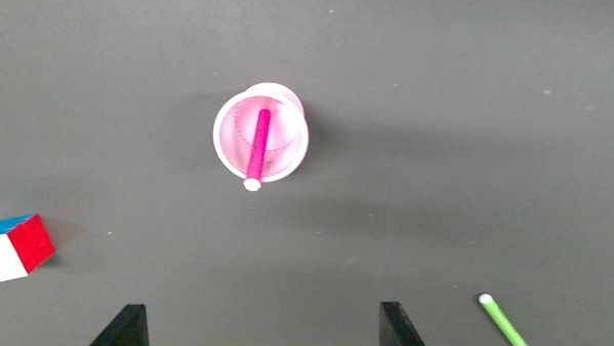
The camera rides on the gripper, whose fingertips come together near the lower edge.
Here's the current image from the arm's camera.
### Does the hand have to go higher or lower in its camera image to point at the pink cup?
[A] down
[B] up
B

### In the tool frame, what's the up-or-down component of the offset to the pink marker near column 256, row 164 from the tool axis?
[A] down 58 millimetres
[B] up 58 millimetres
B

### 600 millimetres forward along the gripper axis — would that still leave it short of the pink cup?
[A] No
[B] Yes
A

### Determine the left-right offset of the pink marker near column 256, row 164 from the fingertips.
Left 20 millimetres

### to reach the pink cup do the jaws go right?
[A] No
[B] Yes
A

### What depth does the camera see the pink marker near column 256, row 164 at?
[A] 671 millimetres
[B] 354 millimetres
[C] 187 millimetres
B

